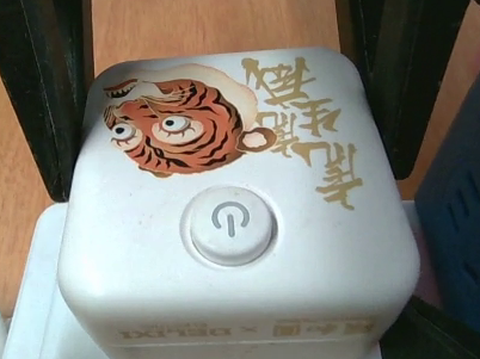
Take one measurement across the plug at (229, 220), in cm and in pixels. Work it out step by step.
Actual size ≈ 5.5 cm
Opposite edges: (64, 225), (405, 215)
Apparent size = sqrt((405 - 64)^2 + (225 - 215)^2) = 341 px
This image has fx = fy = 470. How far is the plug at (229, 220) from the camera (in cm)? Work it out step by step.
Depth = focal length * actual size / apparent size = 470 * 5.5 / 341 = 7.6 cm
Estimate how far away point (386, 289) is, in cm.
6.7
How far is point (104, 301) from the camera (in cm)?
7.0
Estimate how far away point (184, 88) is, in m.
0.09
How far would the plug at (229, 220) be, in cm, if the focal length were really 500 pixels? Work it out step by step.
Depth = focal length * actual size / apparent size = 500 * 5.5 / 341 = 8.1 cm
